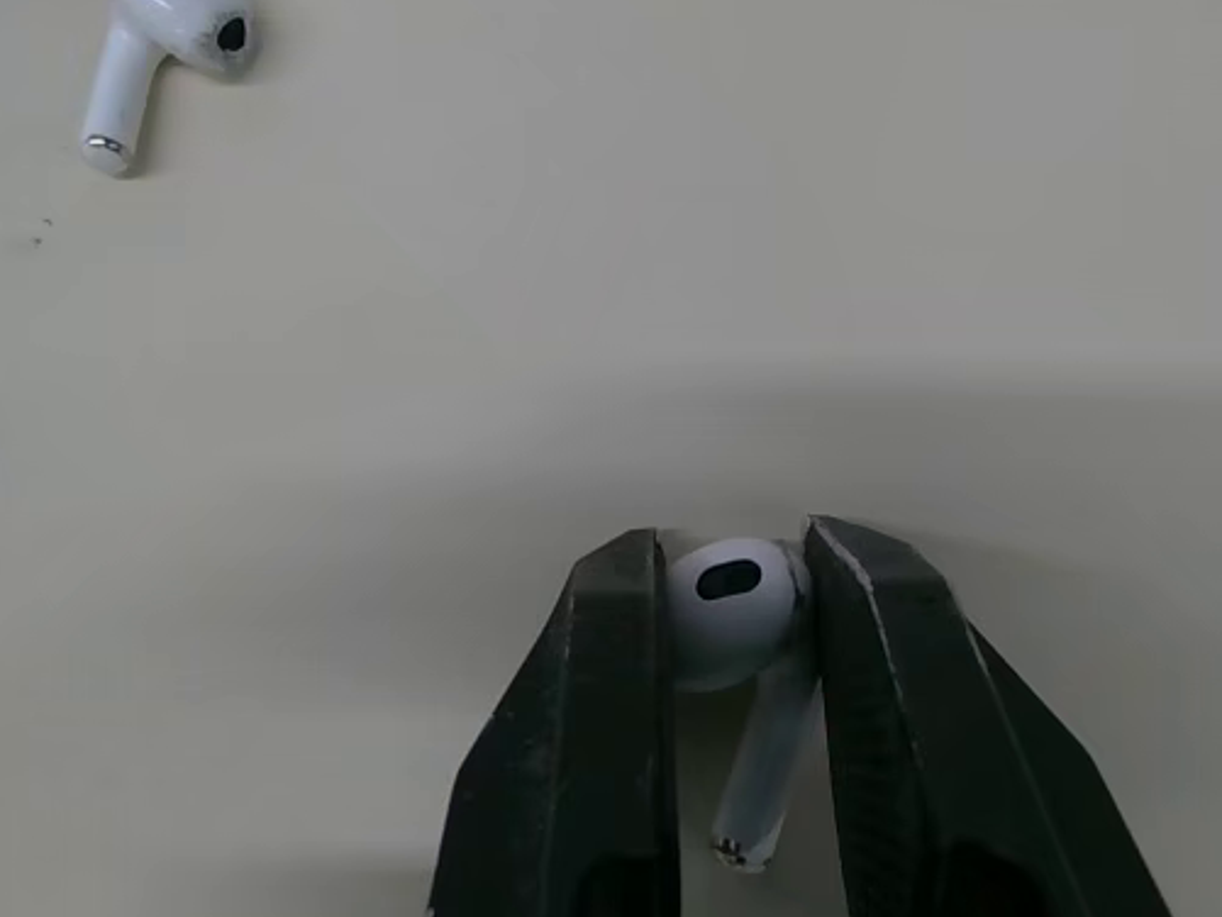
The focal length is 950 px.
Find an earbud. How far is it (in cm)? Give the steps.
Pixel: (737, 593)
Opposite edges: (732, 539), (764, 867)
Apparent span = √((764 - 732)² + (867 - 539)²) = 330 px
Actual span ≈ 3.4 cm
Distance = focal length × actual span / apparent span = 950 × 3.4 / 330 = 9.8 cm
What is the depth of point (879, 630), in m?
0.074
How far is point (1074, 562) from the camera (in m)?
0.103
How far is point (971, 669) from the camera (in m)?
0.070
